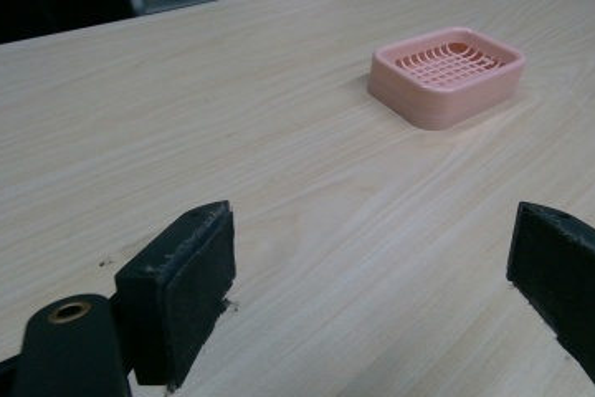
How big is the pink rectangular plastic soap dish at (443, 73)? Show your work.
Actual size ≈ 13.1 cm
Edge pixels: (377, 97), (523, 56)
Apparent size = √((523 - 377)² + (97 - 56)²) = 152 px
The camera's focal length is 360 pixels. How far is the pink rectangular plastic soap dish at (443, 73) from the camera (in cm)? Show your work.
Depth = focal length × actual size / apparent size = 360 × 13.1 / 152 = 31.0 cm
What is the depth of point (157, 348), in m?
0.06
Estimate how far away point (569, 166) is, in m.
0.26
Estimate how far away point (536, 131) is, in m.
0.29
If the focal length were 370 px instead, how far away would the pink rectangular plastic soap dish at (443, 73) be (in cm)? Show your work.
Depth = focal length × actual size / apparent size = 370 × 13.1 / 152 = 31.9 cm
